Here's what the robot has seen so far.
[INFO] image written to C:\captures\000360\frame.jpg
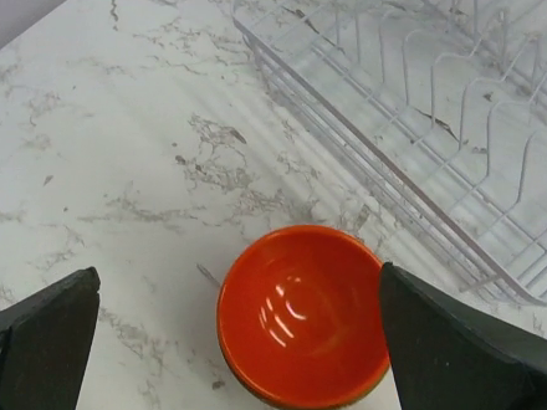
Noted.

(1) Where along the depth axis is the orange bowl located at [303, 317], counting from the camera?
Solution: roughly 32.3 cm
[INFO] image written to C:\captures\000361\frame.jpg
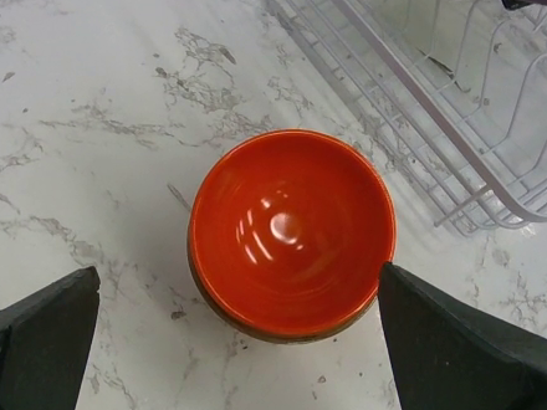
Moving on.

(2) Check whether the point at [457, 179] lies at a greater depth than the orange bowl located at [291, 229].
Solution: yes
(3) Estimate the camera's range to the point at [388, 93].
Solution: roughly 40.9 cm
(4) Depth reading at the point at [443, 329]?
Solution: roughly 10.2 cm
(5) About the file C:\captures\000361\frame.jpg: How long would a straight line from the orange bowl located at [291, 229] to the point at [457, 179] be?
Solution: roughly 16.0 cm
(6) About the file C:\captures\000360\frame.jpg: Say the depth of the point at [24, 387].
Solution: roughly 9.5 cm
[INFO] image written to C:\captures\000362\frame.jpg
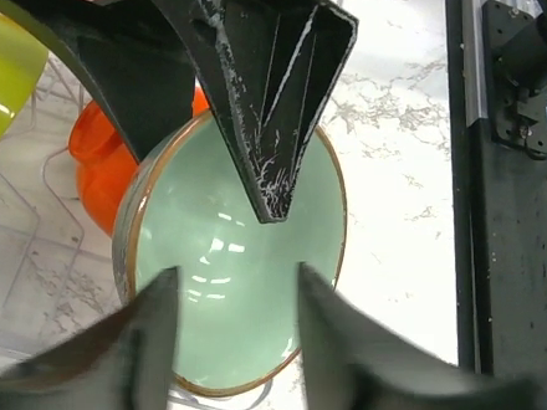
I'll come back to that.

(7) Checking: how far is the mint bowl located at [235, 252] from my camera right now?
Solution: roughly 21.8 cm
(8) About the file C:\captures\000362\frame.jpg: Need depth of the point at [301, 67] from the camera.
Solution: roughly 18.1 cm
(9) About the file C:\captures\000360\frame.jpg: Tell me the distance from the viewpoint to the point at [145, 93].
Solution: roughly 48.2 cm
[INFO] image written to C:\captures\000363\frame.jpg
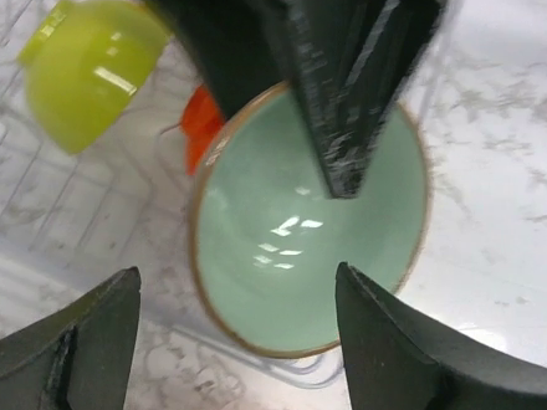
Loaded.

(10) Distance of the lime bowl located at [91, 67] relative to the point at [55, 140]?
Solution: roughly 5.8 cm
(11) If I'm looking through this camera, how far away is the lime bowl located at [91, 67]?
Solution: roughly 28.2 cm
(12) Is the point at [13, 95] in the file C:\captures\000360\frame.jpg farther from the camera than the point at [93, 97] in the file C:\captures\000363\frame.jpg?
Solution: yes
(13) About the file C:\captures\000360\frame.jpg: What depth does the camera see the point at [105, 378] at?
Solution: roughly 38.6 cm
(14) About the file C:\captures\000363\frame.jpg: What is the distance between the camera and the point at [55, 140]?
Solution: roughly 30.7 cm
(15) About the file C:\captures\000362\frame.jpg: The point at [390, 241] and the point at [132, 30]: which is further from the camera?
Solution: the point at [390, 241]
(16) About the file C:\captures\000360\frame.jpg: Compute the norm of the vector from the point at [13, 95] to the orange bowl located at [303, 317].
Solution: roughly 38.6 cm
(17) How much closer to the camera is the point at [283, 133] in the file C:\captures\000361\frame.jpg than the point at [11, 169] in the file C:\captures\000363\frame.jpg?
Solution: 10.0 cm
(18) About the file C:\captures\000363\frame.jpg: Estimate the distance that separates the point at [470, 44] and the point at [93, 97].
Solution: roughly 34.9 cm
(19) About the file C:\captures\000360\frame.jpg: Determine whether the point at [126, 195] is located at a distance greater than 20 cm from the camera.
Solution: yes
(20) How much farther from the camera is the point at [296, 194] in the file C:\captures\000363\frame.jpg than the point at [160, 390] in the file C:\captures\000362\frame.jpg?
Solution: 11.4 cm
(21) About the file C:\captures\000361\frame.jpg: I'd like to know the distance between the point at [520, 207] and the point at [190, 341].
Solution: roughly 22.4 cm
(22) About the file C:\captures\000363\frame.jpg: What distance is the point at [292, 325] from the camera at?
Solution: roughly 21.4 cm
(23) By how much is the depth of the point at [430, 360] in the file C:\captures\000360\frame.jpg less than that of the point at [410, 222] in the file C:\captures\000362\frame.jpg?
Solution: 33.4 cm
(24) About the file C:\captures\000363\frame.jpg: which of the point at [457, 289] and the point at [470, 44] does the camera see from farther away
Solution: the point at [470, 44]
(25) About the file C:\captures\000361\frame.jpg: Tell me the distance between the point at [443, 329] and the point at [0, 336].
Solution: roughly 8.8 cm
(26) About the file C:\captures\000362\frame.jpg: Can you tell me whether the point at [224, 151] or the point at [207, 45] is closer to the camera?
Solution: the point at [207, 45]
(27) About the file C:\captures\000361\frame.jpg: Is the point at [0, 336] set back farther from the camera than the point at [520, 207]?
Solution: no
